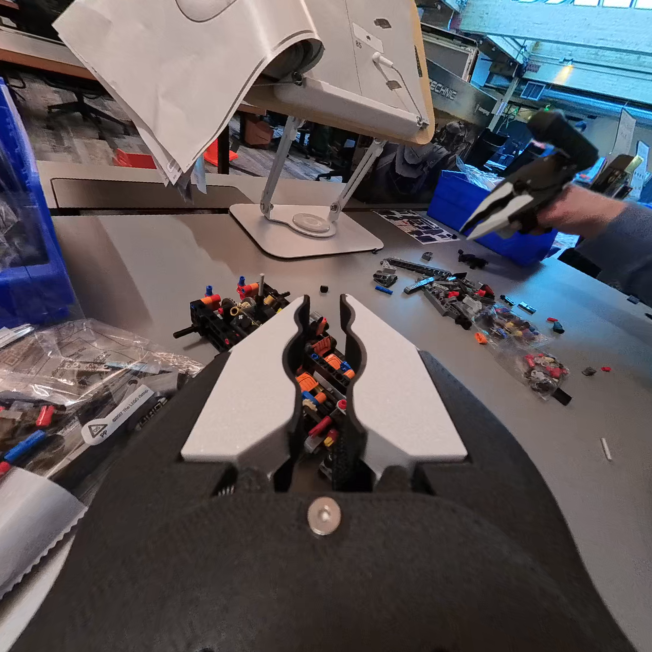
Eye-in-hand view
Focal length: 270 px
The grey table located at [159, 254] appears at a camera distance of 30.1 cm.
Measured in 3D, the distance from the black lego assembly located at [240, 317] to the blue bin located at [28, 282] is 12.4 cm.
The z-distance from the camera to the black lego assembly located at [240, 317] is 21.5 cm.
Of the blue bin located at [28, 282] and pixel [247, 521], the one in front from the camera's view is pixel [247, 521].
Along the camera's viewing axis, pixel [50, 20] is 213.5 cm out.
